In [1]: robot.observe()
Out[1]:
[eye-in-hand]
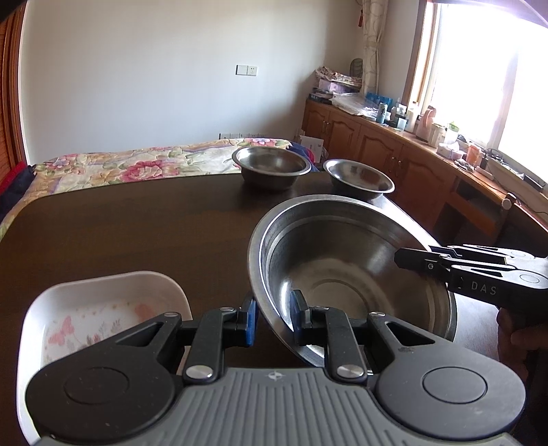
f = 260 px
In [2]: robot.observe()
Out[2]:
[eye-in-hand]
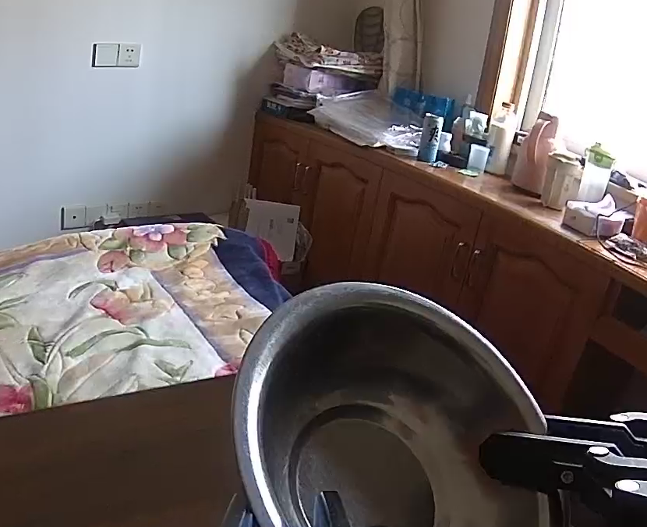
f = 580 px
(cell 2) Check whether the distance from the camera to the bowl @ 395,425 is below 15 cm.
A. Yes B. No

B. No

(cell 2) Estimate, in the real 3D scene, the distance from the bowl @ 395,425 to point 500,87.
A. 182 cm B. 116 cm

A. 182 cm

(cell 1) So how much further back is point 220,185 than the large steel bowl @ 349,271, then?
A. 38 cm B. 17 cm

B. 17 cm

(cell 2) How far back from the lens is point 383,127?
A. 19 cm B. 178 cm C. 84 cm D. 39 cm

B. 178 cm

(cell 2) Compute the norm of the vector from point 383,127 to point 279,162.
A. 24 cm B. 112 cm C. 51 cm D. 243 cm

C. 51 cm

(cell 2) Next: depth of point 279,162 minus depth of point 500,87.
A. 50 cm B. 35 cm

B. 35 cm

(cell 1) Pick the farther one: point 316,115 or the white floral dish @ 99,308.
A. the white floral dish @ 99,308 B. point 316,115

B. point 316,115

